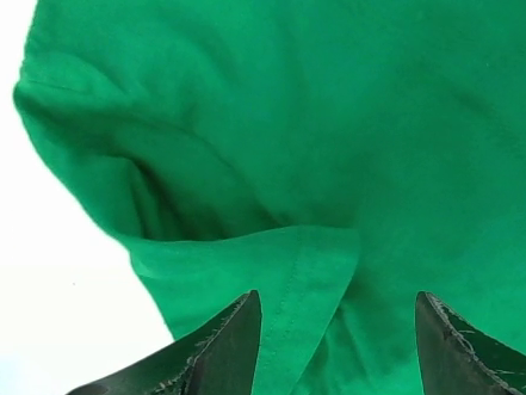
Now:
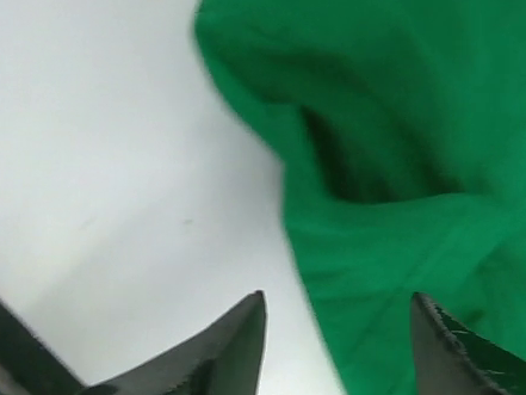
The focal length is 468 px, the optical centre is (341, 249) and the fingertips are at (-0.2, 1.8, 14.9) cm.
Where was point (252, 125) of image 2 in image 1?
[73, 189]
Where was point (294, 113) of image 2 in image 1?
[119, 167]
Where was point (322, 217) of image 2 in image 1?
[168, 261]
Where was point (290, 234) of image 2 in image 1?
[144, 284]
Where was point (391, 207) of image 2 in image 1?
[235, 241]
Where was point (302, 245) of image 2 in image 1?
[159, 292]
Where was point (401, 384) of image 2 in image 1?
out of view
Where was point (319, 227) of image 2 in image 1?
[167, 271]
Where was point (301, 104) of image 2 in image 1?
[126, 157]
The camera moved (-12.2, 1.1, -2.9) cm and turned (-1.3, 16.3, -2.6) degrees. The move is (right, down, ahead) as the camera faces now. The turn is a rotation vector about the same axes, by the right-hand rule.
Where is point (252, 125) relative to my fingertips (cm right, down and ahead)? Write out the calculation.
Match in image 1: (73, 189)
Lens distortion: small
Without the rotation = (73, 189) rotated by (1.3, -16.3, 2.6) degrees = (-142, 143)
Parallax in x = -142 - 252 = -394 px
Pixels from centre = -142 - 341 = -483 px
Depth = (focal length * move right - pixels from centre * move ahead) / parallax = (468 * (-12.2) - (-483) * (-2.9)) / (-394) = (-5709.6 - 1400.7) / (-394) = -7110.3 / (-394) = 18.0 cm
Right of the camera = (x - centre x) * depth / focal length = (252 - 341) * 18.0 / 468 = -3.4 cm
Down from the camera = (y - centre y) * depth / focal length = (125 - 249) * 18.0 / 468 = -4.8 cm
From the fingertips = (right, down, depth) - fingertips = (-3.4, -4.8, 18.0) - (-0.2, 1.8, 14.9) = (-3.2, -6.6, 3.1) cm
Would closing now pinch that exact spot? no
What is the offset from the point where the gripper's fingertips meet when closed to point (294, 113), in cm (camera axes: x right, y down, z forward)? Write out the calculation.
Match in image 1: (119, 167)
Lens distortion: small
Without the rotation = (119, 167) rotated by (1.3, -16.3, 2.6) degrees = (-72, 122)
Parallax in x = -72 - 294 = -366 px
Pixels from centre = -72 - 341 = -413 px
Depth = (focal length * move right - pixels from centre * move ahead) / parallax = (468 * (-12.2) - (-413) * (-2.9)) / (-366) = (-5709.6 - 1197.7) / (-366) = -6907.3 / (-366) = 18.9 cm
Right of the camera = (x - centre x) * depth / focal length = (294 - 341) * 18.9 / 468 = -1.9 cm
Down from the camera = (y - centre y) * depth / focal length = (113 - 249) * 18.9 / 468 = -5.5 cm
From the fingertips = (right, down, depth) - fingertips = (-1.9, -5.5, 18.9) - (-0.2, 1.8, 14.9) = (-1.7, -7.3, 4.0) cm
Would closing now pinch that exact spot? no
